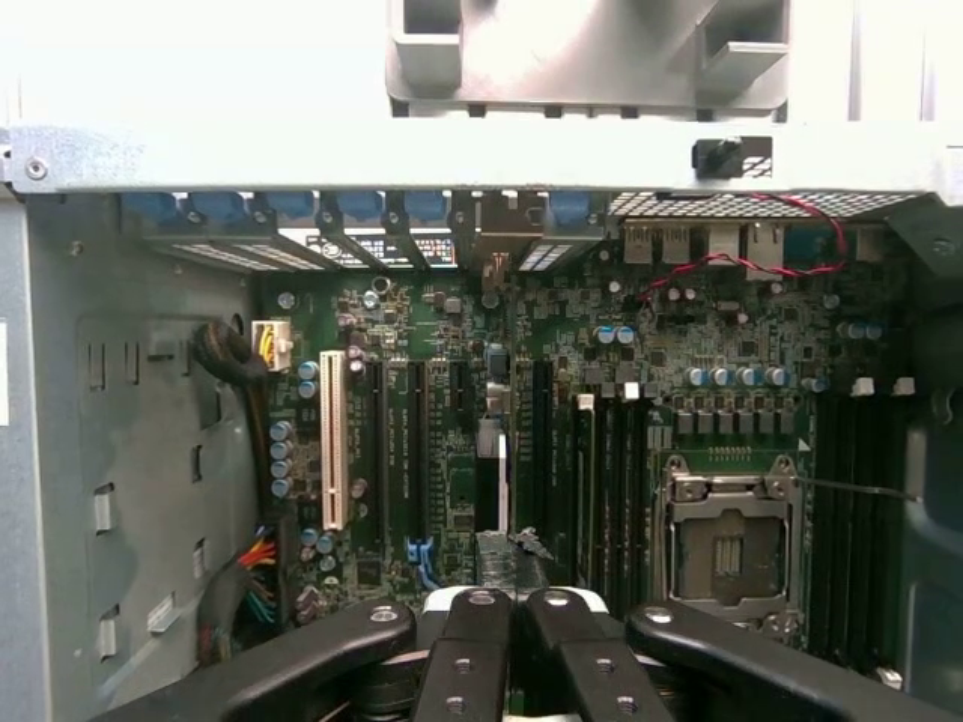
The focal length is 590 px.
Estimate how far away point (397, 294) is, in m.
0.292
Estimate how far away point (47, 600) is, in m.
0.152
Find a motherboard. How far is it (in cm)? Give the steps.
Location: (590, 409)
Edge pixels: (271, 417), (821, 441)
Span in the image = sqrt((821 - 271)**2 + (441 - 417)**2) = 551 px
True span ~ 27.7 cm
Depth = focal length * true span / span in the image = 590 * 27.7 / 551 = 29.7 cm
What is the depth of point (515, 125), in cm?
14.0
